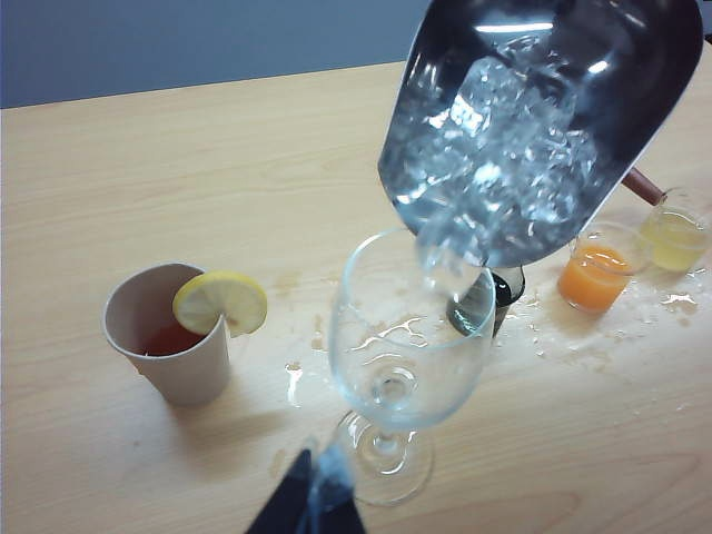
Q: How far is it from the point at x=643, y=261 over to the point at x=185, y=379?
1. 42.1cm
2. 77.2cm
A: 1
Q: Can you tell me which is farther away, the point at x=452, y=135 or the point at x=114, y=217?
1. the point at x=452, y=135
2. the point at x=114, y=217
A: 2
Q: What's the distance to the glassy ice cubes at pixel x=503, y=156 from the camera position?
1. 30.7cm
2. 45.8cm
3. 68.2cm
4. 20.7cm
A: 4
Q: camera to the point at x=226, y=419 distance pls
1. 18.1cm
2. 37.7cm
A: 2
Q: Camera-to-point at x=185, y=379 range?
1. 83.1cm
2. 33.8cm
3. 53.0cm
4. 130.4cm
A: 2
Q: What depth does the camera see the point at x=356, y=270 at?
1. 22.9cm
2. 49.2cm
3. 10.6cm
4. 106.1cm
A: 1
Q: what's the real distance the glassy ice cubes at pixel x=503, y=156 to the point at x=356, y=270
1. 2.1cm
2. 15.4cm
3. 8.0cm
4. 4.1cm
A: 3
